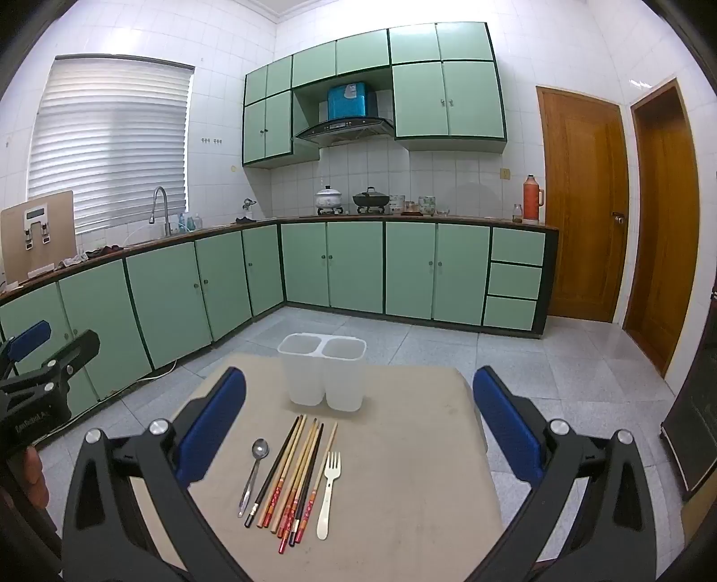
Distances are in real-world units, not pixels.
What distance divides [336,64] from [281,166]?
1.284 m

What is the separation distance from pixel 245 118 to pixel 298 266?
163.0 centimetres

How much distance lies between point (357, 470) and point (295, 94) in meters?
2.653

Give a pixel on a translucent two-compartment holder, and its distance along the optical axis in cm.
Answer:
(324, 371), 45.3 cm

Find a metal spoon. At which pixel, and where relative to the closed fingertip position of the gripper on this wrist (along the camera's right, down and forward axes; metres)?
[253,474], offset (-0.162, 0.236, 0.196)

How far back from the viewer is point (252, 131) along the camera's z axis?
2.158 meters

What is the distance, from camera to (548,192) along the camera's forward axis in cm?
173.9

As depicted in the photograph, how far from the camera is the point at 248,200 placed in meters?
2.354

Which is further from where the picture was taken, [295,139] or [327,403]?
[295,139]

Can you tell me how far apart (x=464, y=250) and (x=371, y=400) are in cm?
143.9

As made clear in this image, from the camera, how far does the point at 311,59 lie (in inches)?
67.17

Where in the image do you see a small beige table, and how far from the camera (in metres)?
[403,447], 0.387 metres

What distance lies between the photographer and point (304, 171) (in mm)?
2563

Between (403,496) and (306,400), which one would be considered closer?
(403,496)

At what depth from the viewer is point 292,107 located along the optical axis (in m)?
1.947

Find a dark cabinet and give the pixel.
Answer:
(695, 425)

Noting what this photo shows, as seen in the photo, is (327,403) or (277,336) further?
(277,336)

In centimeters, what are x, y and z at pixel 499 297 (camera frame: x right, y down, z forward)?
(93.7, 2.5, 168.0)

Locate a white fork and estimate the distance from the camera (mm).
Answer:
(328, 495), 301 mm

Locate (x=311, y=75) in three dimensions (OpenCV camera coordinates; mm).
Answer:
(-417, -1849, 1767)

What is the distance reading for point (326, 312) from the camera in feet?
7.504

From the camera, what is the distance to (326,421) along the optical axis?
1.489ft
